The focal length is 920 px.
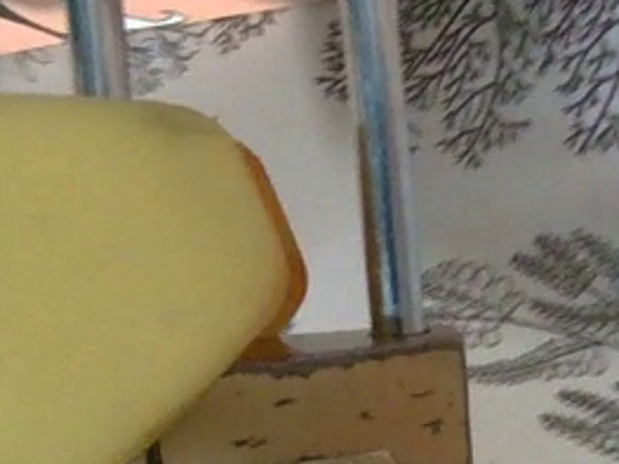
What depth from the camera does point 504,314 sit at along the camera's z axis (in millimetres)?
109

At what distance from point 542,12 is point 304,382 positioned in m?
0.07

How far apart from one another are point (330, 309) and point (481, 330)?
21mm

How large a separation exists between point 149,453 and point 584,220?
0.06 m

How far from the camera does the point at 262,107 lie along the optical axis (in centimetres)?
13.3

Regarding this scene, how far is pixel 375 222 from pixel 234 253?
1.6cm

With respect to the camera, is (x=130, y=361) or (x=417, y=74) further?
(x=417, y=74)

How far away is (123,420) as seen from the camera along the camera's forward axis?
5.3 centimetres

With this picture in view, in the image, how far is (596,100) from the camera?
11.0cm

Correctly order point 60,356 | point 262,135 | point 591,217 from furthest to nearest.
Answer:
point 262,135 → point 591,217 → point 60,356

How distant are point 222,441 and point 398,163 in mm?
25

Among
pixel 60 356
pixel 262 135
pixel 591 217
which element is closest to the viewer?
pixel 60 356

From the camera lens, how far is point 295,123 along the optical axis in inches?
5.11

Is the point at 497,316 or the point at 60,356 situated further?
the point at 497,316

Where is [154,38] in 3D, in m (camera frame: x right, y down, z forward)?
(-0.024, -0.030, 0.146)

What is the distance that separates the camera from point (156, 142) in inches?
2.30

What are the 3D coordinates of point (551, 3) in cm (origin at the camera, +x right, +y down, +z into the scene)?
(3.0, -2.8, 11.5)

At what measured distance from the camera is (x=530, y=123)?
113 millimetres

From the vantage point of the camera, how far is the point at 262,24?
0.14 meters

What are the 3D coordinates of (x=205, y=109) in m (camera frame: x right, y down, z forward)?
(-0.015, -0.018, 0.138)

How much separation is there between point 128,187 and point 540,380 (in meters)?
0.07

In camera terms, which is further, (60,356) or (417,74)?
(417,74)

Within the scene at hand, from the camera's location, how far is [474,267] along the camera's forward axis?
112 mm
